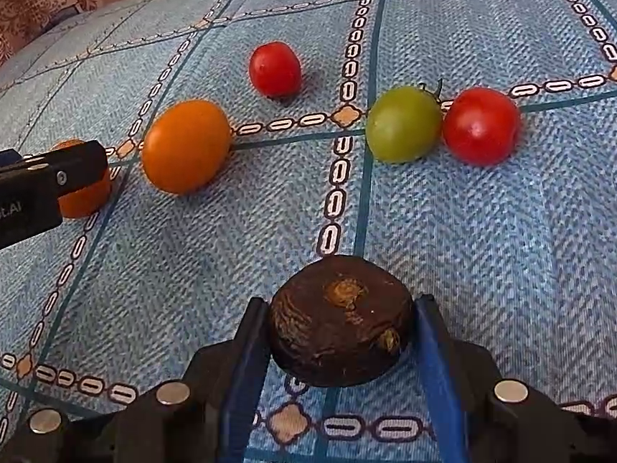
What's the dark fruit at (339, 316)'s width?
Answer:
3.6 cm
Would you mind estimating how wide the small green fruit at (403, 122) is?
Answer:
2.7 cm
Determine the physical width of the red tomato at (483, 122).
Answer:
2.7 cm
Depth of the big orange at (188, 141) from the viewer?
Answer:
17.1 cm
